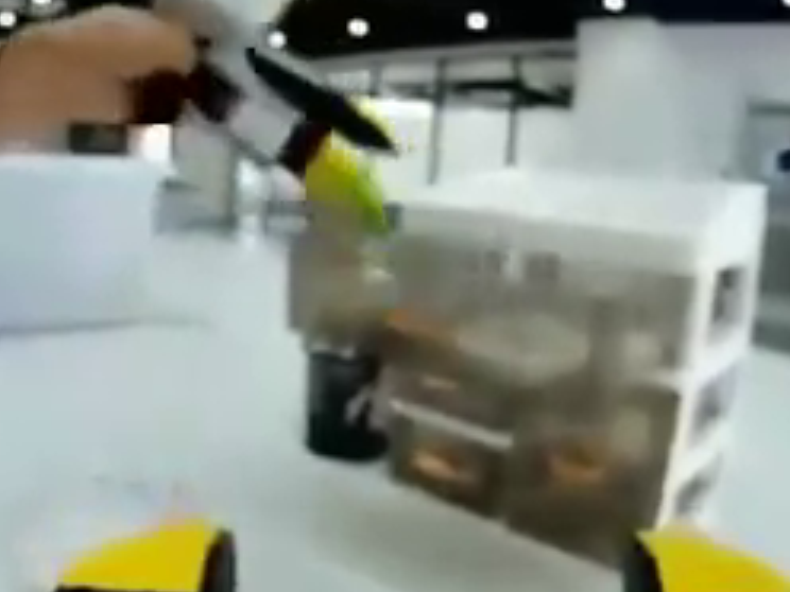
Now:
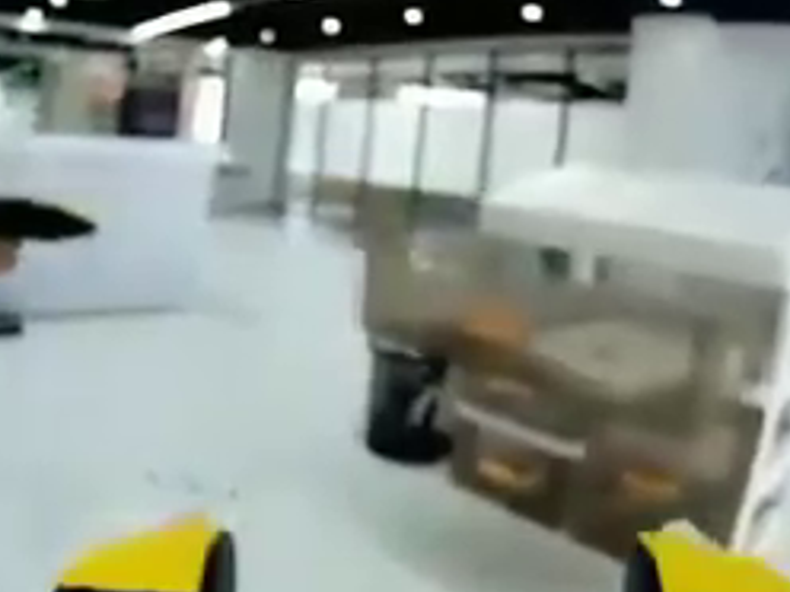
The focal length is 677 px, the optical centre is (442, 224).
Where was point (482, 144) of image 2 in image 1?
[430, 153]
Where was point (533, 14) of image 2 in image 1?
[478, 22]
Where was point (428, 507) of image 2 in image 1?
[367, 503]
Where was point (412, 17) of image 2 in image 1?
[357, 29]
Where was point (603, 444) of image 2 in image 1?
[531, 433]
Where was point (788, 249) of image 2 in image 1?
[697, 235]
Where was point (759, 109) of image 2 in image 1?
[705, 108]
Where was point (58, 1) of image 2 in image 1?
[7, 21]
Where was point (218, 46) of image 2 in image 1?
hidden
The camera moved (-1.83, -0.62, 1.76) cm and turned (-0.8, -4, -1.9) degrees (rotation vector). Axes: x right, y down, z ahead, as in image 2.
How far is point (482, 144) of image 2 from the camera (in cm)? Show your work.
In image 1: (430, 153)
Lens distortion: small
Corrected for the turn = (430, 153) rotated by (0.8, 4, 1.9) degrees = (480, 144)
Disparity in x = 480 - 482 = -2 px, too small to triangulate
Estimated depth: about 548.0 cm
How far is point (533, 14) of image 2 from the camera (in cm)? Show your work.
In image 1: (478, 22)
Lens distortion: too large to triangulate
Estimated depth: about 533.8 cm
